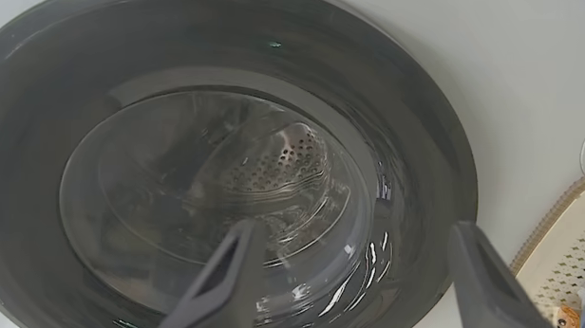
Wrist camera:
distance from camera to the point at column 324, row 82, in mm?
The depth of the point at column 324, row 82 is 373 millimetres.
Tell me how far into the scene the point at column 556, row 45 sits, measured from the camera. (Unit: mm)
The camera is separated from the point at column 556, row 45 by 404 millimetres.
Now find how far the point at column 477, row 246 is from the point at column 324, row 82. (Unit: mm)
Taking depth into account, the point at column 324, row 82 and the point at column 477, row 246 are 292 millimetres apart.
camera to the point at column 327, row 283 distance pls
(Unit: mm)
Looking through the camera, the point at column 327, row 283 is about 554 millimetres away.
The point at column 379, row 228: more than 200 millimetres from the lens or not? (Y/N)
Y
